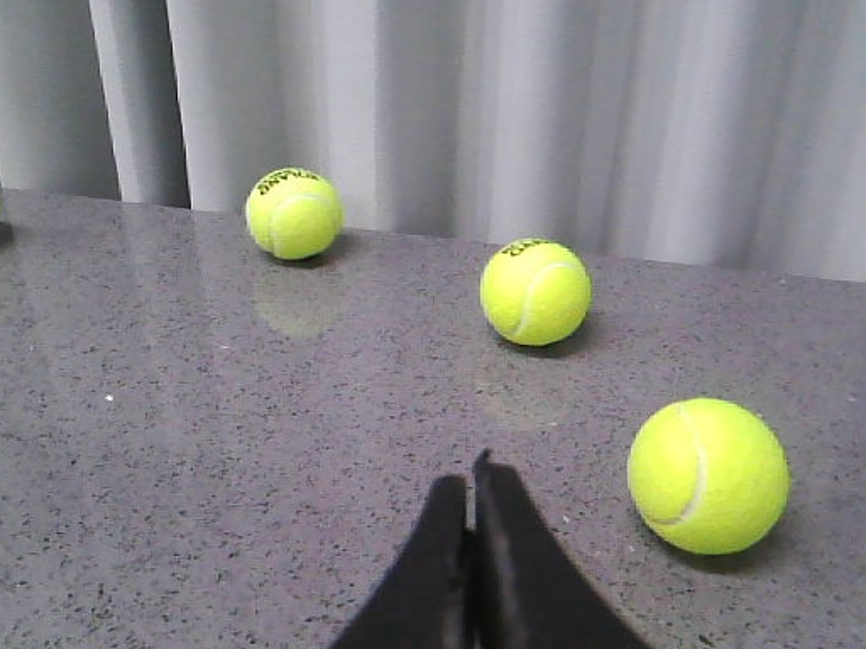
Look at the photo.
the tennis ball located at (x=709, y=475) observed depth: 34.3 cm
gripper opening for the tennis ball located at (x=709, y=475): 6.7 cm
